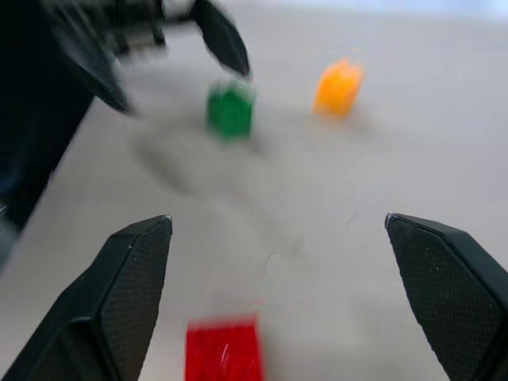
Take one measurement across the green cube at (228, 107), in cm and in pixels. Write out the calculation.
Physical size ≈ 3.8 cm
Edges: (206, 105), (252, 110)
Size in the image = √((252 - 206)² + (110 - 105)²) = 46 px
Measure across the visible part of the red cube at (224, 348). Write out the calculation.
Physical size ≈ 2.9 cm
Edges: (186, 348), (259, 348)
Size in the image = 259 - 186 = 73 px
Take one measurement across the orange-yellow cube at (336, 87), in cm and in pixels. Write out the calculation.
Physical size ≈ 3.9 cm
Edges: (319, 81), (357, 95)
Size in the image = √((357 - 319)² + (95 - 81)²) = 40 px
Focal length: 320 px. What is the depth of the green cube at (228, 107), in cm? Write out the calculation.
Distance = focal length × physical size / size in the image = 320 × 3.8 / 46 = 26.4 cm
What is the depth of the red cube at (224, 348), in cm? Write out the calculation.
Distance = focal length × physical size / size in the image = 320 × 2.9 / 73 = 12.7 cm
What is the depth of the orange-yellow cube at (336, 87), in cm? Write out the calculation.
Distance = focal length × physical size / size in the image = 320 × 3.9 / 40 = 31.2 cm
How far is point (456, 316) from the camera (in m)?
0.069
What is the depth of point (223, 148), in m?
0.262
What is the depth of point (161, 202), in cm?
21.4
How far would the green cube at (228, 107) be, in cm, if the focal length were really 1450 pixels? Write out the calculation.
Distance = focal length × physical size / size in the image = 1450 × 3.8 / 46 = 119.8 cm
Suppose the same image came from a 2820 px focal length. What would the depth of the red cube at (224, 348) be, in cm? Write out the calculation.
Distance = focal length × physical size / size in the image = 2820 × 2.9 / 73 = 112.0 cm
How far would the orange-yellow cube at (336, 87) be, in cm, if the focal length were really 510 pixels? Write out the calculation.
Distance = focal length × physical size / size in the image = 510 × 3.9 / 40 = 49.7 cm
